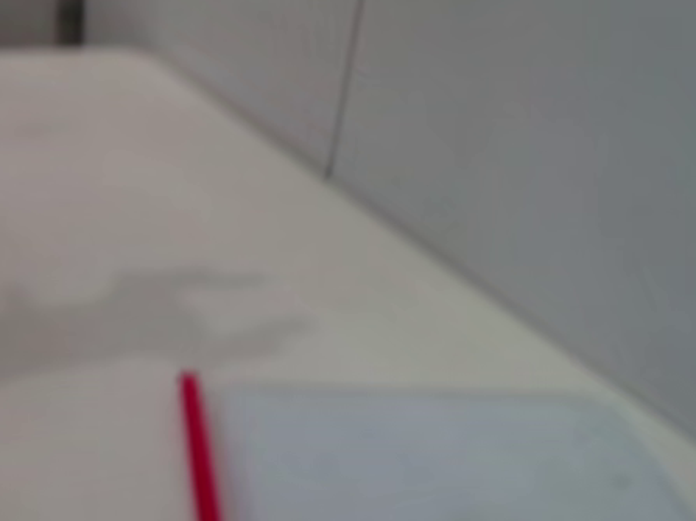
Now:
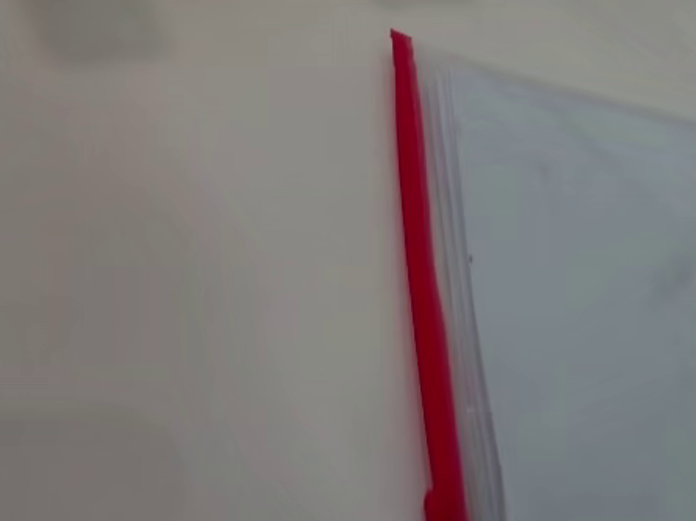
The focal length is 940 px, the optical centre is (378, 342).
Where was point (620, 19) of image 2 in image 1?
[381, 312]
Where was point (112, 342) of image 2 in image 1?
out of view
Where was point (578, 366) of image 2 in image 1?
out of view
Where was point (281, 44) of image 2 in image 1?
[79, 407]
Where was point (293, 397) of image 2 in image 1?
out of view
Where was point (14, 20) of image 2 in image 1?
out of view
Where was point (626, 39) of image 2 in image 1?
[388, 329]
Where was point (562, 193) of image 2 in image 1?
[342, 484]
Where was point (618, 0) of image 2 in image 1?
[379, 296]
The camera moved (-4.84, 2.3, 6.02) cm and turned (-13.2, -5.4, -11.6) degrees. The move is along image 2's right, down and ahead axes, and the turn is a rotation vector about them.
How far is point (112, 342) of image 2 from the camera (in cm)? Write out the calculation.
In image 1: out of view, so can't triangulate
Depth by eye ≈ 25.4 cm
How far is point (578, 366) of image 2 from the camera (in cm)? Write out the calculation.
In image 1: out of view, so can't triangulate
Depth by eye ≈ 30.0 cm
